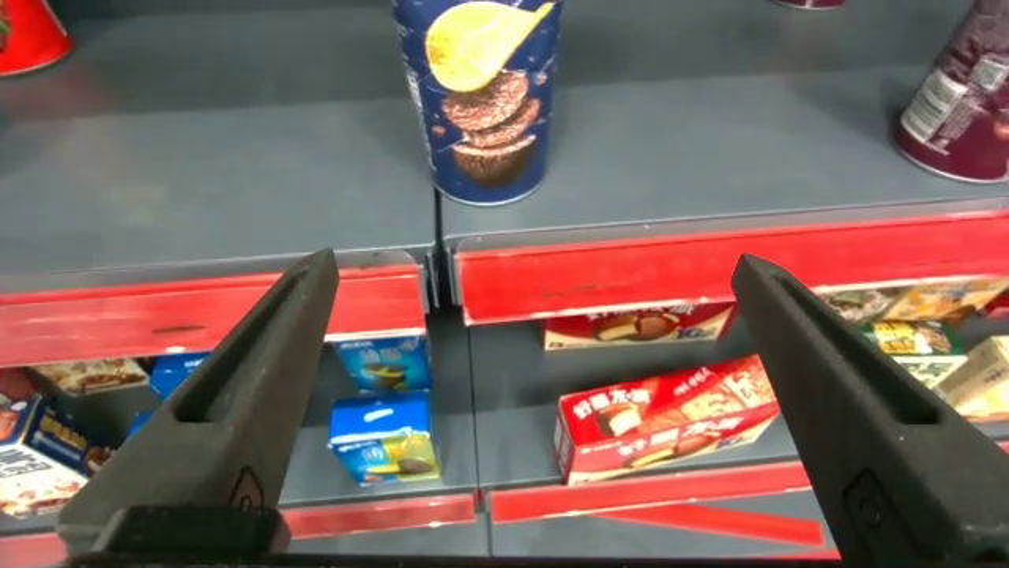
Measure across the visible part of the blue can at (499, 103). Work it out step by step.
True size ≈ 6.3 cm
Edges: (417, 103), (551, 103)
Size in pixels = 551 − 417 = 134 px
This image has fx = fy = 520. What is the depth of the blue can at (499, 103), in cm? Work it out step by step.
Distance from the camera = focal length × true size / size in pixels = 520 × 6.3 / 134 = 24.4 cm
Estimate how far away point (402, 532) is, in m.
0.57
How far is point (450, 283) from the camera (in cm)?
26.9
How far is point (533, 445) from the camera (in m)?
0.59
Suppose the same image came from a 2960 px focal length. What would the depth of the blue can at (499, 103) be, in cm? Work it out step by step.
Distance from the camera = focal length × true size / size in pixels = 2960 × 6.3 / 134 = 139.2 cm
